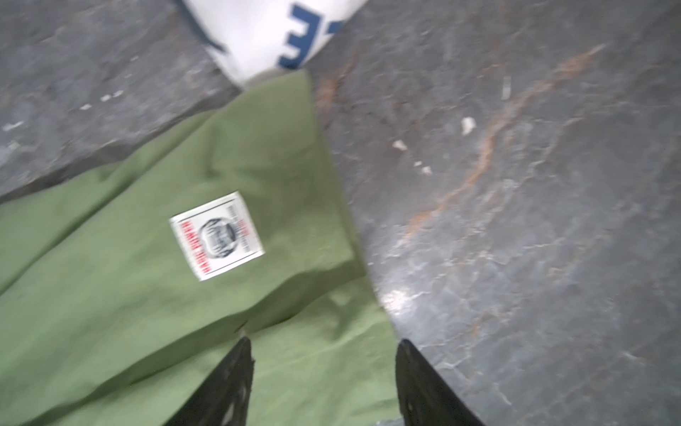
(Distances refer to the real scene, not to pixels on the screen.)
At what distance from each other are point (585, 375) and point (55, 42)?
419 mm

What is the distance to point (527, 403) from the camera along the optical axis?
0.605 feet

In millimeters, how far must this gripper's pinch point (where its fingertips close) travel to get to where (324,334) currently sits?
60

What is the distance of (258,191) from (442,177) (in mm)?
122

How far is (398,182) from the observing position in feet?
0.53

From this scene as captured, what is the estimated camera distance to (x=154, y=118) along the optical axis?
0.484ft

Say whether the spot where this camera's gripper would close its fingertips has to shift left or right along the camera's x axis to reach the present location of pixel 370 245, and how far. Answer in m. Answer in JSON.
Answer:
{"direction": "right", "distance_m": 0.031}

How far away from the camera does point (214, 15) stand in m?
0.10

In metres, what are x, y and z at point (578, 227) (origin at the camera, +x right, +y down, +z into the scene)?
(0.180, 0.010, 0.171)

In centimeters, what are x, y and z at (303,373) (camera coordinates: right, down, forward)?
(-1.6, 9.9, 15.8)

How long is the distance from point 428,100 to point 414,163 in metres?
0.04

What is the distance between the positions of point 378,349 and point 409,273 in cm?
5.2

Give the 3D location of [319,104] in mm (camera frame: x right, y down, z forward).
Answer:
(-5, -64, 152)

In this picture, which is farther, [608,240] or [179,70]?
[608,240]

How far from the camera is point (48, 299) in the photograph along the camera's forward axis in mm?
152

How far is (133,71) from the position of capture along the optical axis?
0.14m

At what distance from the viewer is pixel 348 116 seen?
0.505 feet

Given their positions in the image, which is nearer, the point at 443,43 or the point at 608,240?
the point at 443,43

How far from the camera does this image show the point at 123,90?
0.474 feet

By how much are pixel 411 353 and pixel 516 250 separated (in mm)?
140

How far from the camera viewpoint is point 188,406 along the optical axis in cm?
6.3

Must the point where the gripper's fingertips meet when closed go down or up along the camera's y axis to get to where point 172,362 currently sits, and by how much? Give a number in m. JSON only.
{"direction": "down", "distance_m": 0.041}

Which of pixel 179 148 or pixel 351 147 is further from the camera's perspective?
pixel 351 147

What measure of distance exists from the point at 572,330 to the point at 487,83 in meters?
0.18

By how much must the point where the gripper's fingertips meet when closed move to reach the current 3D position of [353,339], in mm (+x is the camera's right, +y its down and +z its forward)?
(18, 28, 63)
